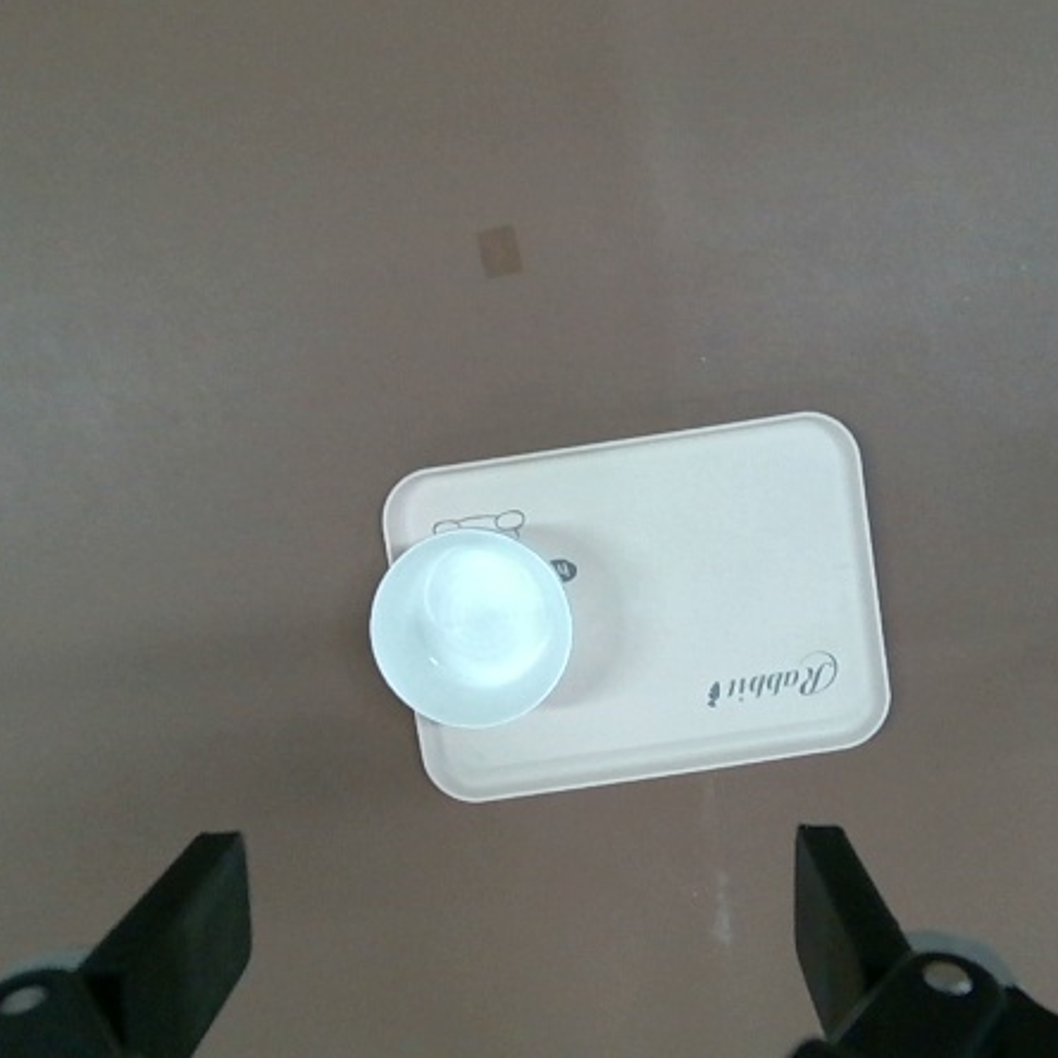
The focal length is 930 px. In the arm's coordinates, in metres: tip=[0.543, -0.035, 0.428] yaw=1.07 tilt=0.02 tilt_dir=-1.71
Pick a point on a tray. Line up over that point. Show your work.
Tray: pixel (720, 584)
Going straight down, the gripper lands at: (584, 528)
Error right in the picture ≈ 0.087 m
Error up in the picture ≈ -0.038 m
Picture right, in the arm's axes = (cos(yaw), sin(yaw)) = (cos(1.07), sin(1.07)) = (0.480, 0.877)
Picture up, in the arm's axes = (-sin(yaw), cos(yaw)) = (-0.877, 0.480)
Move = error right · picture right + error up · picture up = 0.087 · (0.480, 0.877) + (-0.038) · (-0.877, 0.480) = (0.075, 0.058) m
New position = tip + move = (0.543, -0.035) + (0.075, 0.058) = (0.618, 0.023) m
Distance to move = √(0.075² + 0.058²) = 0.095 m
Lined up before moving (within 0.02 m)? 0.095 ≥ 0.02, so no
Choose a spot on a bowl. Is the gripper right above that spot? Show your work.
Bowl: pixel (470, 632)
Going straight down, the gripper lands at: (584, 528)
Error right in the picture ≈ -0.073 m
Error up in the picture ≈ -0.063 m
Picture right, in the arm's axes = (cos(yaw), sin(yaw)) = (cos(1.07), sin(1.07)) = (0.480, 0.877)
Picture up, in the arm's axes = (-sin(yaw), cos(yaw)) = (-0.877, 0.480)
Move = error right · picture right + error up · picture up = -0.073 · (0.480, 0.877) + (-0.063) · (-0.877, 0.480) = (0.020, -0.094) m
New position = tip + move = (0.543, -0.035) + (0.020, -0.094) = (0.563, -0.129) m
Distance to move = √(0.020² + (-0.094)²) = 0.096 m
Lined up (within 0.02 m)? 0.096 ≥ 0.02, so no
